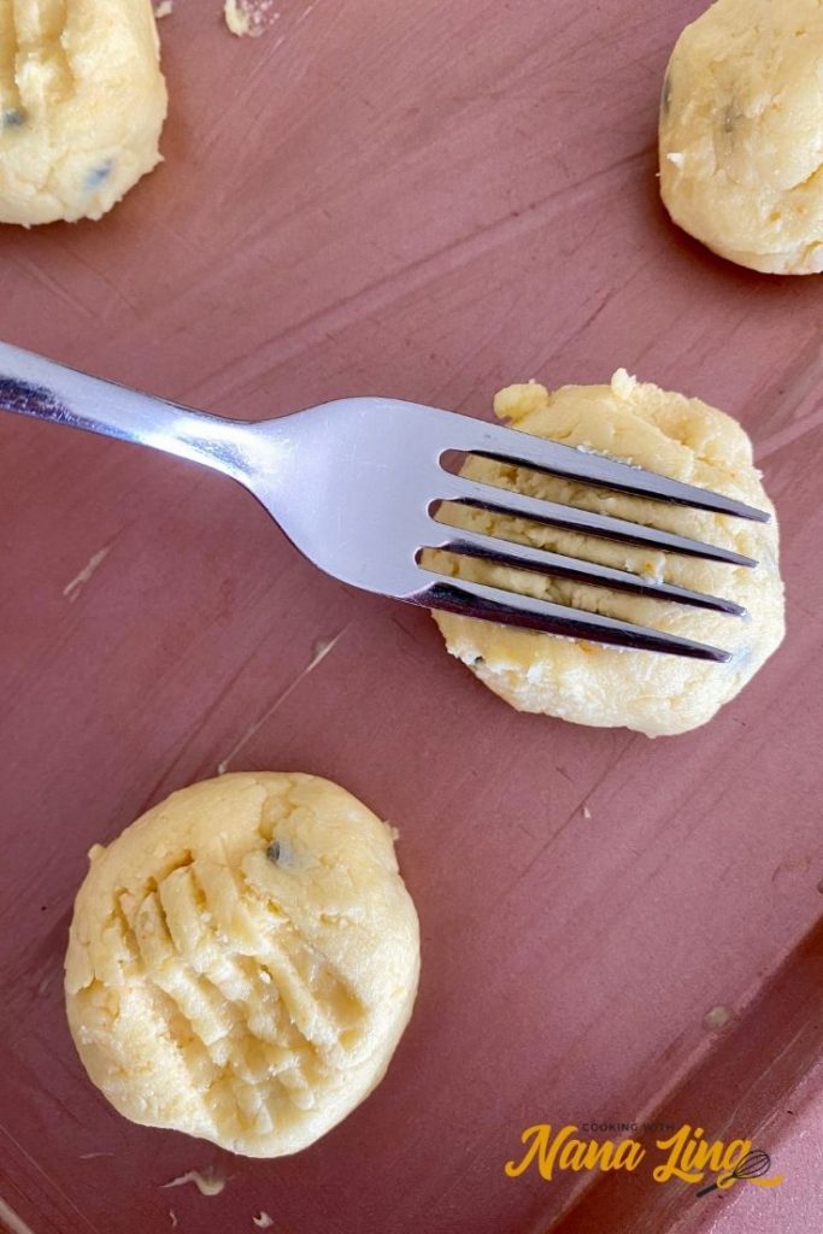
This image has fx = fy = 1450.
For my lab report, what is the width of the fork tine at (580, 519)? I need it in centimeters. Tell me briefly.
Measured across, the fork tine at (580, 519) comes to 0.3 cm.

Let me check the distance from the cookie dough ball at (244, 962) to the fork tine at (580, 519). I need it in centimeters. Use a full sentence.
The Euclidean distance from the cookie dough ball at (244, 962) to the fork tine at (580, 519) measures 7.5 cm.

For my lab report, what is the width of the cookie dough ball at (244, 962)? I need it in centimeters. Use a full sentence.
A grasp on the cookie dough ball at (244, 962) requires a jaw opening of about 5.1 cm.

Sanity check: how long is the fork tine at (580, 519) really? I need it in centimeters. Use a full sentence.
The true length of the fork tine at (580, 519), not its pixel size, is 4.3 cm.

